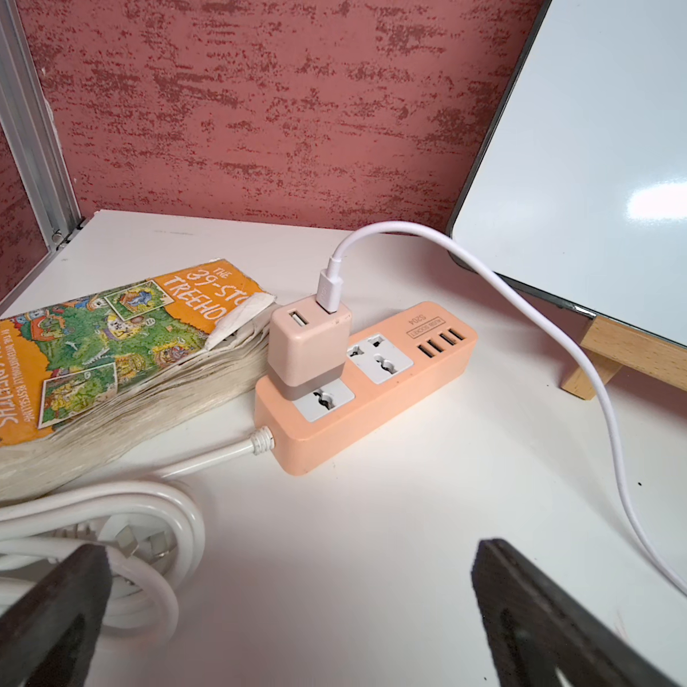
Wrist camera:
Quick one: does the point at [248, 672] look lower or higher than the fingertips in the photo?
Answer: lower
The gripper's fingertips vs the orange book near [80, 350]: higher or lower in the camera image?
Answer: lower
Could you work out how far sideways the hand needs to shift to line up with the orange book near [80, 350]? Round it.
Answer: 13 centimeters left
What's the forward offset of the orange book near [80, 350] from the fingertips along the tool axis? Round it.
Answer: ~15 centimeters
